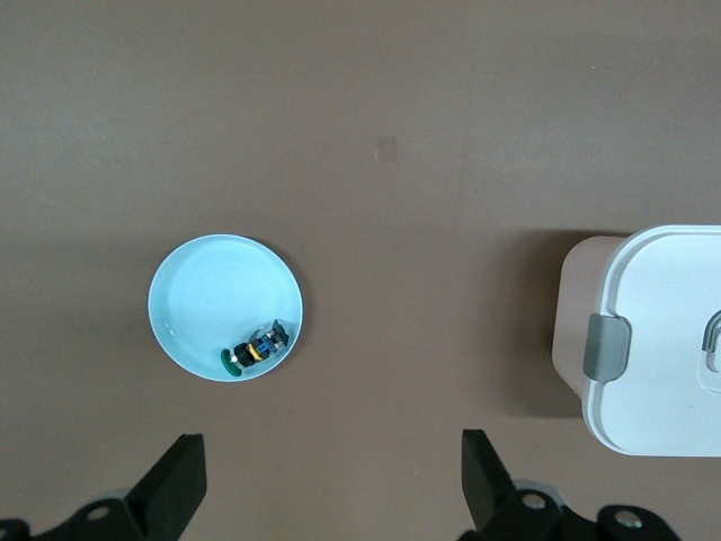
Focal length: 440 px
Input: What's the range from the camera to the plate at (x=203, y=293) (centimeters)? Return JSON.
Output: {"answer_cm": 53.7}
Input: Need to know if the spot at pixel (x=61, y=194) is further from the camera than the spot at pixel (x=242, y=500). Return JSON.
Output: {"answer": false}
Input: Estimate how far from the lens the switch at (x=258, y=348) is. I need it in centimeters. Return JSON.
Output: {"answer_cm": 51.5}
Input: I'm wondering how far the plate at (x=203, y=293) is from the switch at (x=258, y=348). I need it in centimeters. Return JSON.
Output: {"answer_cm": 10.0}
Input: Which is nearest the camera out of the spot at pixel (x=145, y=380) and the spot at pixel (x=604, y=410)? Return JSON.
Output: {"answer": "spot at pixel (x=604, y=410)"}
